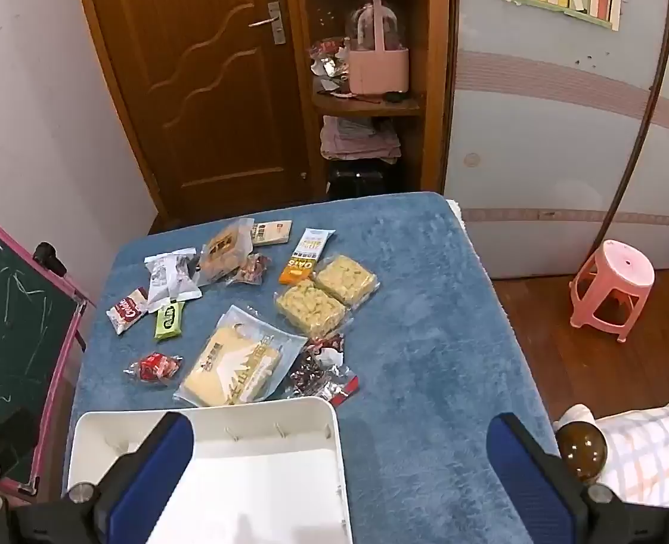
red wrapped candy visible: Yes.
farther item, the point at (625, 370) vs the point at (322, 180): The point at (322, 180).
depth of the blue-covered table at (429, 347): 463 mm.
distance from camera to the green bar: 515 mm.
range to the large yellow cracker bag at (234, 368): 424 mm.
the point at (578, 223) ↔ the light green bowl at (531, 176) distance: Not in this picture.
